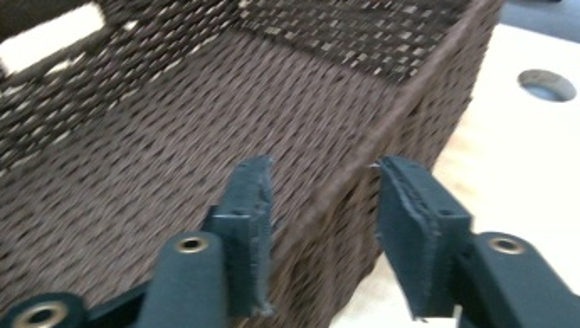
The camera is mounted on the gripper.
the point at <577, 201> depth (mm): 247
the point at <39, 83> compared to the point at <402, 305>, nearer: point at <402, 305>
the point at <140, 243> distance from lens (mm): 236
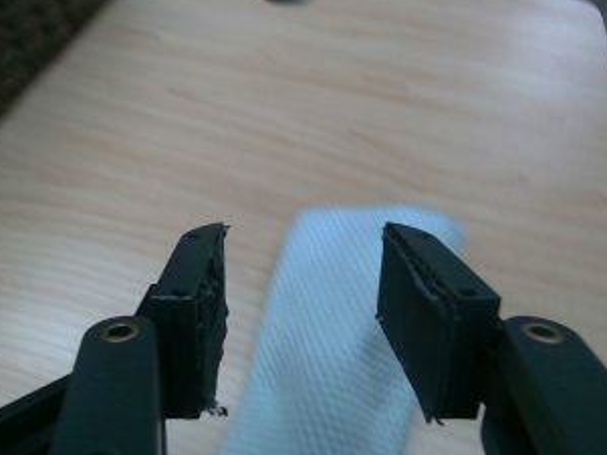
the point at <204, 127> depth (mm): 250
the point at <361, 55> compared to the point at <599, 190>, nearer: point at <599, 190>
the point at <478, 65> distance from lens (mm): 314
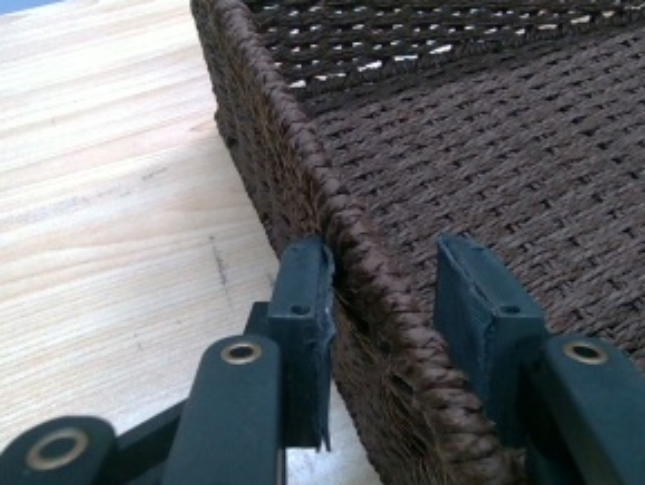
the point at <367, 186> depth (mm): 237
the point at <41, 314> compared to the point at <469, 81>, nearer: point at <41, 314>
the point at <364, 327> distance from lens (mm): 97
